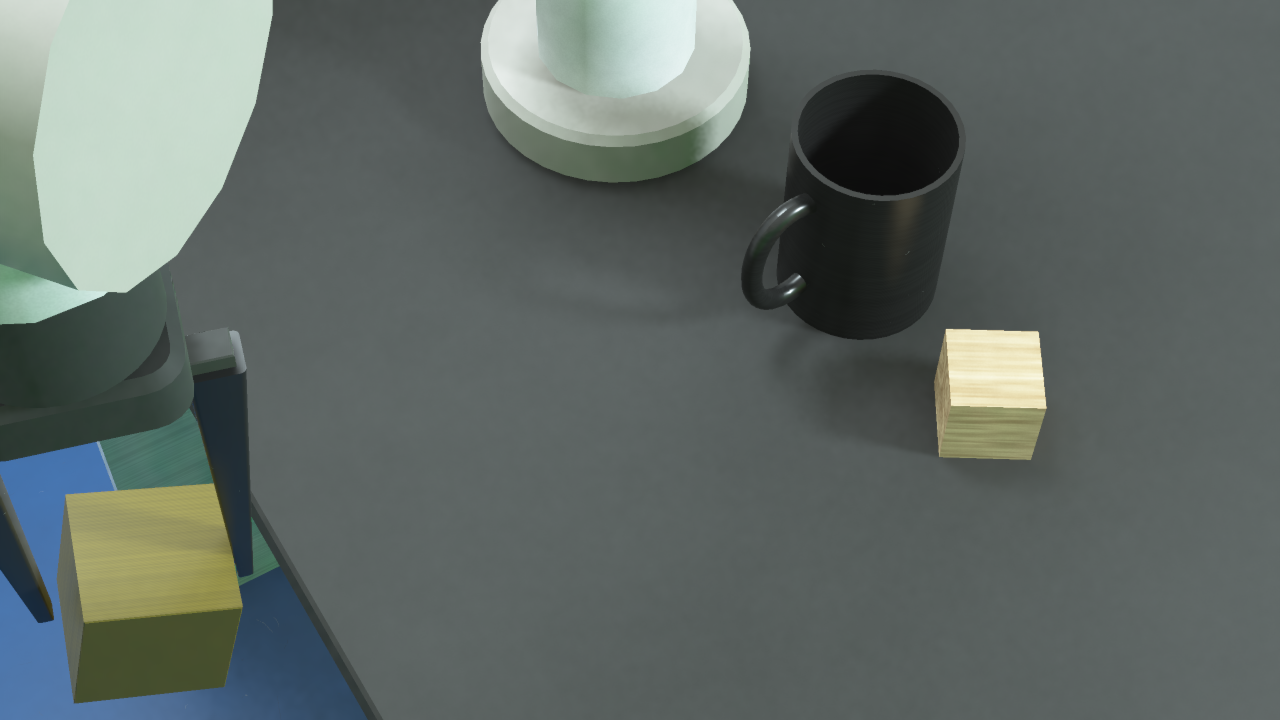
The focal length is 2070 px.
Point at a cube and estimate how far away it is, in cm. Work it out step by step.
Location: (146, 592)
Edge pixels: (138, 489), (160, 693)
Span in the image = √((160 − 138)² + (693 − 489)²) = 205 px
Real span ≈ 7.1 cm
Distance from the camera = focal length × real span ÷ span in the image = 2070 × 7.1 ÷ 205 = 71.7 cm
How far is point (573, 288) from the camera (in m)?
1.013
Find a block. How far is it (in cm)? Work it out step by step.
Location: (989, 394)
Edge pixels: (988, 458), (991, 330)
Span in the image = √((991 − 988)² + (458 − 330)²) = 128 px
Real span ≈ 5.9 cm
Distance from the camera = focal length × real span ÷ span in the image = 2070 × 5.9 ÷ 128 = 95.4 cm
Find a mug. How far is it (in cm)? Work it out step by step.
Location: (853, 236)
Edge pixels: (820, 330), (909, 76)
Span in the image = √((909 − 820)² + (330 − 76)²) = 269 px
Real span ≈ 12.9 cm
Distance from the camera = focal length × real span ÷ span in the image = 2070 × 12.9 ÷ 269 = 99.3 cm
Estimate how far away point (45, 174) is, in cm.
44.1
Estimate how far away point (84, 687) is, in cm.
69.7
